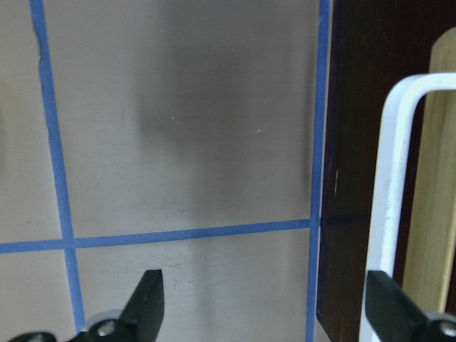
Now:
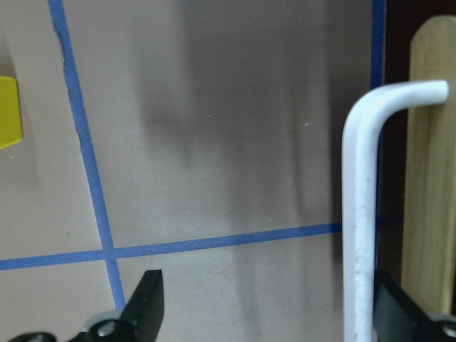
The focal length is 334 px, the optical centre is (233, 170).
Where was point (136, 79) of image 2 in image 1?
[106, 80]
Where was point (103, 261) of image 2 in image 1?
[62, 250]
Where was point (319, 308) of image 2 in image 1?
[266, 302]
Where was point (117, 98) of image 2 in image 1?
[88, 96]
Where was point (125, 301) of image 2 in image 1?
[81, 291]
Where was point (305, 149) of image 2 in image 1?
[257, 153]
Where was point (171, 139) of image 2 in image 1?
[136, 137]
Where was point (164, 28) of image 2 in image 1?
[136, 37]
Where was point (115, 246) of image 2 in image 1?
[74, 236]
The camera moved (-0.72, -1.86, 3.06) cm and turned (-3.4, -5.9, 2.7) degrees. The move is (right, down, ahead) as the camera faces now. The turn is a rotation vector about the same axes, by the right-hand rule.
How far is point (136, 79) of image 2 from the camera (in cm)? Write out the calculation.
Match in image 1: (106, 80)
Lens distortion: small
Without the rotation = (106, 80) rotated by (3.4, 5.9, -2.7) degrees = (138, 67)
Parallax in y = 67 - 79 = -12 px
Pixels from centre = 67 - 170 = -103 px
Depth = (focal length * move down - pixels from centre * move ahead) / parallax = (334 * (-1.86) - (-103) * 3.06) / (-12) = (-621.24 - (-315.18)) / (-12) = -306.06 / (-12) = 25.5 cm
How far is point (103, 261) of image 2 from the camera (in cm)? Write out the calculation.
Match in image 1: (62, 250)
Lens distortion: small
Without the rotation = (62, 250) rotated by (3.4, 5.9, -2.7) degrees = (108, 233)
Parallax in y = 233 - 261 = -28 px
Pixels from centre = 233 - 170 = 63 px
Depth = (focal length * move down - pixels from centre * move ahead) / parallax = (334 * (-1.86) - 63 * 3.06) / (-28) = (-621.24 - 192.78) / (-28) = -814.02 / (-28) = 29.1 cm
